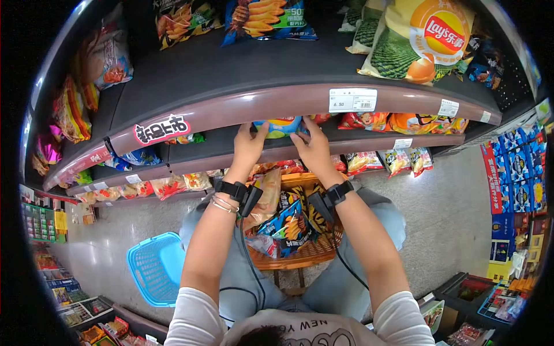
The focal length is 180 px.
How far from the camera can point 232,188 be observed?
1.044 ft

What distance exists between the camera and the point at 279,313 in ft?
0.975

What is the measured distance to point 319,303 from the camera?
380 millimetres

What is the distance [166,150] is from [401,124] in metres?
0.695

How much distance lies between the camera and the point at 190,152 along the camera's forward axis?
0.473 m

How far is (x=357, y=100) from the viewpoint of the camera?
0.770ft

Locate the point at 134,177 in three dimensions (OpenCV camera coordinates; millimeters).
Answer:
(-547, 17, 453)

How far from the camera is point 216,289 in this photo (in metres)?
0.249

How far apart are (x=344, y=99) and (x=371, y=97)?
46 mm

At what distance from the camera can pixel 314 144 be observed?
354mm

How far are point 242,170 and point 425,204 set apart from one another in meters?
1.058

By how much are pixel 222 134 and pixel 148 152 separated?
244mm

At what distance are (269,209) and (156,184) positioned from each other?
21.71 inches

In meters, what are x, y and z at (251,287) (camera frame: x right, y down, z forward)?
(-0.091, 0.276, 0.357)

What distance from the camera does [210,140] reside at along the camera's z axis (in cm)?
47.2

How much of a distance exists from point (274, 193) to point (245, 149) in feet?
0.627

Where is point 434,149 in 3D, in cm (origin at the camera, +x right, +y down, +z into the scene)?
(75.5, -12.2, 69.2)

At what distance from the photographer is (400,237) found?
33.7 cm
